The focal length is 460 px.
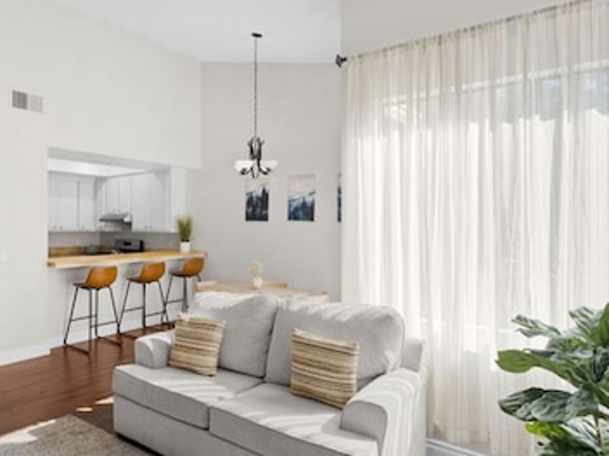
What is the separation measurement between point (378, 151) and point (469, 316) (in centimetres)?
130

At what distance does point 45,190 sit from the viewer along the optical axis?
4.68m

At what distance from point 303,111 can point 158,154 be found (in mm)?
2112

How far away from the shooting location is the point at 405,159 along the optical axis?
3.40 metres

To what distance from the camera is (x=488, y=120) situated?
3.12m

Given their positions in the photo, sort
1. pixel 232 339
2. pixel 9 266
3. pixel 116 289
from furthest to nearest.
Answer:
pixel 116 289 → pixel 9 266 → pixel 232 339

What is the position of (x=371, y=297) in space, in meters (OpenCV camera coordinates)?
(0.46, 0.52, 3.55)

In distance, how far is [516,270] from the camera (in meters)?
3.04

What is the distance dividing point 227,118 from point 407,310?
14.7ft

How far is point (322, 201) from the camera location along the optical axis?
20.7ft

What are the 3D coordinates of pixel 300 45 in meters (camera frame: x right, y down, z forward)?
(-0.10, -2.25, 5.67)

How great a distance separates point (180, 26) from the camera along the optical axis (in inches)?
207

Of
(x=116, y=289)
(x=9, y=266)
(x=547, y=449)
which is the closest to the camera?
(x=547, y=449)

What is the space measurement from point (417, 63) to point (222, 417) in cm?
266

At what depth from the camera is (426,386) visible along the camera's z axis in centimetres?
316

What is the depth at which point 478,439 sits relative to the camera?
310cm

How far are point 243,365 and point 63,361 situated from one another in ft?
8.32

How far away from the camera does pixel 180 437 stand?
2672 mm

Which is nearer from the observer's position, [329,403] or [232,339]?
[329,403]

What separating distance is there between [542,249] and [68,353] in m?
4.57

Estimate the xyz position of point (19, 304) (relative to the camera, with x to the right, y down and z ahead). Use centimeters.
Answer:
(-301, 81, 442)

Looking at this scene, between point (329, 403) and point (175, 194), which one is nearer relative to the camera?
point (329, 403)
